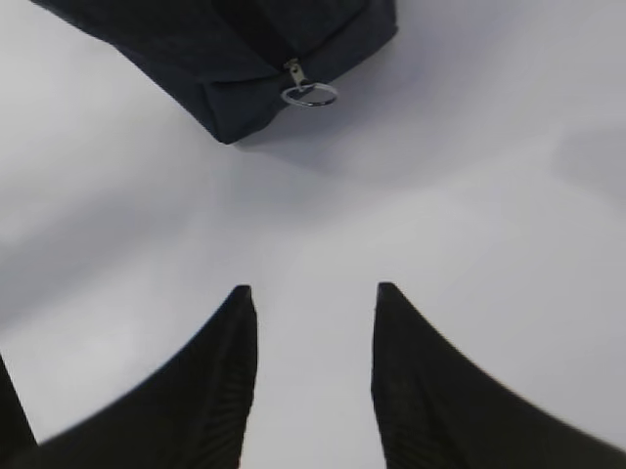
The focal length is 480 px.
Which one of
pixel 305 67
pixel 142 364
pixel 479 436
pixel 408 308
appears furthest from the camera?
pixel 142 364

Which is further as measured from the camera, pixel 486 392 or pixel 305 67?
pixel 305 67

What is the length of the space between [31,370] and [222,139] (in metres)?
0.207

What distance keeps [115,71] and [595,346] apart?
351mm

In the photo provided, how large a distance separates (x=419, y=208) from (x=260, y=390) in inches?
6.05

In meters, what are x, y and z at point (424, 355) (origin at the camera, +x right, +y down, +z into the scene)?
(0.019, 0.025, 0.086)

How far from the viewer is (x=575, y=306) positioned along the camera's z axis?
28.7 cm

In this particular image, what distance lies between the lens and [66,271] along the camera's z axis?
0.330 metres

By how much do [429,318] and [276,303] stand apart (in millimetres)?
97

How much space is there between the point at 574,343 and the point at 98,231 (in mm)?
310

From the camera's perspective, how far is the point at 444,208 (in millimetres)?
297

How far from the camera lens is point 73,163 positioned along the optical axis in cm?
33.1

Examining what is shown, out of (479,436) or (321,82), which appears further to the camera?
(321,82)

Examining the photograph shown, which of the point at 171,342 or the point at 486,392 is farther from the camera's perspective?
the point at 171,342

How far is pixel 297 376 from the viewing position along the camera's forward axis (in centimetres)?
30.6

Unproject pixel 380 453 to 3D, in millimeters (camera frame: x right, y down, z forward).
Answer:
(40, 146, 298)

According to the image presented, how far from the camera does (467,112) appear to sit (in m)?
0.297

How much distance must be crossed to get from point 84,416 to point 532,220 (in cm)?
31.6

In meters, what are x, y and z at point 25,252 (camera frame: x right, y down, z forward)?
(-0.200, 0.025, 0.334)

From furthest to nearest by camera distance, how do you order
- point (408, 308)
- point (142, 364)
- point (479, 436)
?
point (142, 364) → point (408, 308) → point (479, 436)

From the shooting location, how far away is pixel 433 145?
0.299 m

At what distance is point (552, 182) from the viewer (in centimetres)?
29.0

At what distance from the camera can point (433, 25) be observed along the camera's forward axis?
30.1 cm
